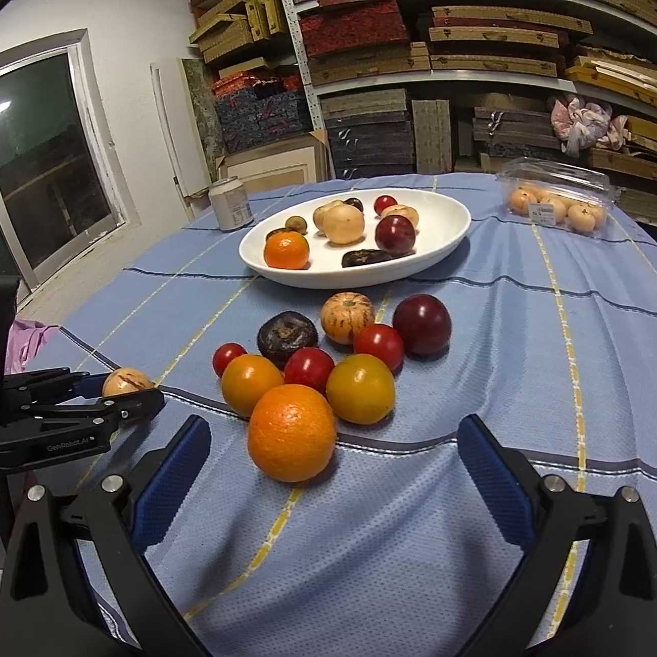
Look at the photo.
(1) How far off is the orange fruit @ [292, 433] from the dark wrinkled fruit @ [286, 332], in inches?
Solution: Roughly 3.9 inches
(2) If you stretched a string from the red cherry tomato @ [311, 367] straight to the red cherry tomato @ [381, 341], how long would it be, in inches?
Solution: Roughly 1.8 inches
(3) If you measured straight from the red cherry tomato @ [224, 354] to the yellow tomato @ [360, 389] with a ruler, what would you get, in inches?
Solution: Roughly 4.1 inches
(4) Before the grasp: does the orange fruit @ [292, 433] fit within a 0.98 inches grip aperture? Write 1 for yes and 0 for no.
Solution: 0
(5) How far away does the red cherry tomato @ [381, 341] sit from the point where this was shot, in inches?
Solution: Roughly 7.3 inches
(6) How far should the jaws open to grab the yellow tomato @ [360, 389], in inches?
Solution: Roughly 1.4 inches
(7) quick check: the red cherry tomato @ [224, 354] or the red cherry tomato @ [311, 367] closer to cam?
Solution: The red cherry tomato @ [311, 367]
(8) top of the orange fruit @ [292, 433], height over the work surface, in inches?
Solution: Roughly 1.7 inches
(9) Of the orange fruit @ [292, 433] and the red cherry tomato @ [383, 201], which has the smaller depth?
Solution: The orange fruit
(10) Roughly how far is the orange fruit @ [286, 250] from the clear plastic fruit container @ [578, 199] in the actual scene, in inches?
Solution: Roughly 15.5 inches
